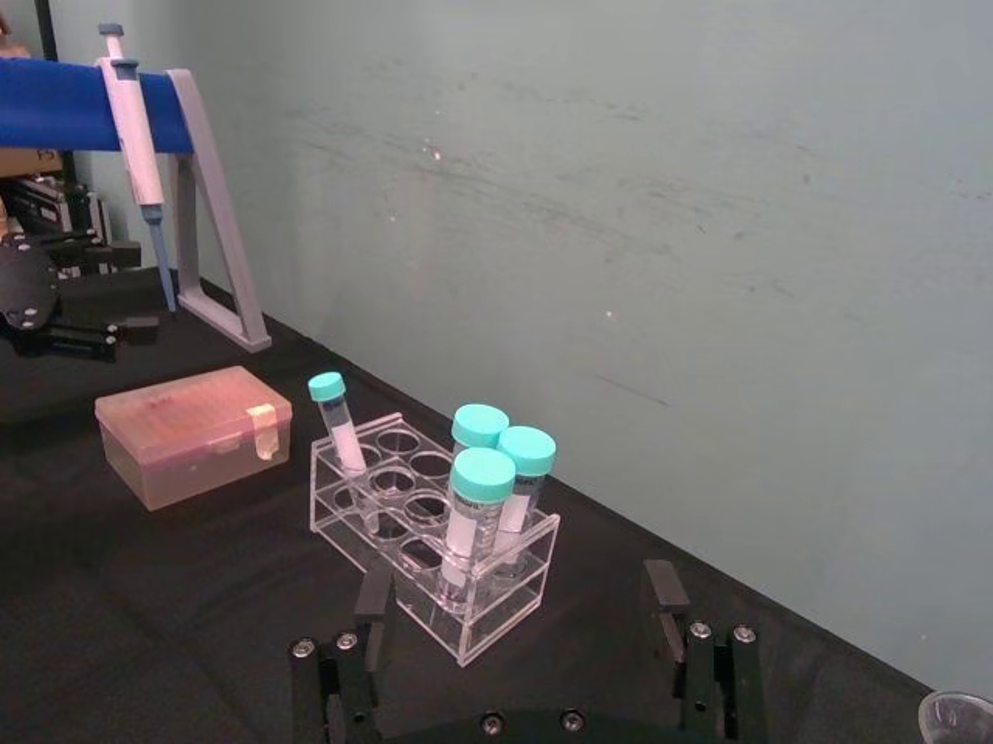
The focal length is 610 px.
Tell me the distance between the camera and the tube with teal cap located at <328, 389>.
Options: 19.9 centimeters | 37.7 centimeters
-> 37.7 centimeters
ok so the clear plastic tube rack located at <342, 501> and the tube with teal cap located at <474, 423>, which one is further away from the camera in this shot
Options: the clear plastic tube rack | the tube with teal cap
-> the clear plastic tube rack
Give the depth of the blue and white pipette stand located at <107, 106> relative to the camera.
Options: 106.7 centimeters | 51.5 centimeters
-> 51.5 centimeters
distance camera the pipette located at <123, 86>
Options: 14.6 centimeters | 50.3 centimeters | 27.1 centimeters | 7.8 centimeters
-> 50.3 centimeters
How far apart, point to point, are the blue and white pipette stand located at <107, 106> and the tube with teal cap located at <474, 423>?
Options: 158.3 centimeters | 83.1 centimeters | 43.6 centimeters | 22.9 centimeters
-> 43.6 centimeters
